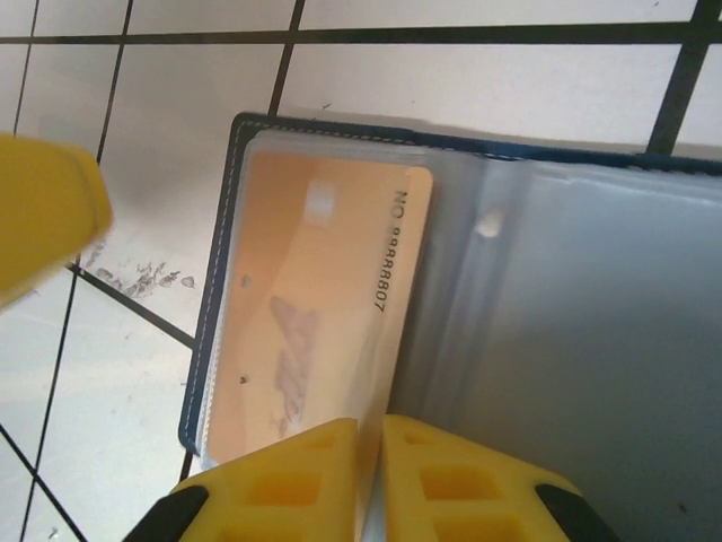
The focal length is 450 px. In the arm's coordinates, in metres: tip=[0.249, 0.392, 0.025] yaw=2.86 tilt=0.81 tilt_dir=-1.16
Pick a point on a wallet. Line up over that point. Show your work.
Wallet: pixel (450, 140)
Where the gripper would land: (400, 429)
Gap right in the image ≈ 0.017 m
Gap up in the image ≈ 0.064 m
Image right, in the arm's axes = (cos(yaw), sin(yaw)) = (cos(2.86), sin(2.86)) = (-0.961, 0.278)
Image up, in the arm's axes = (-sin(yaw), cos(yaw)) = (-0.278, -0.961)
Move = gap right × image right + gap up × image up = 0.017 × (-0.961, 0.278) + 0.064 × (-0.278, -0.961) = (-0.034, -0.057) m
Goal = tip + move = (0.249, 0.392) + (-0.034, -0.057) = (0.215, 0.335) m
Distance to move = √((-0.034)² + (-0.057)²) = 0.066 m
Lined up before moving (within 0.02 m)? 0.066 ≥ 0.02, so no
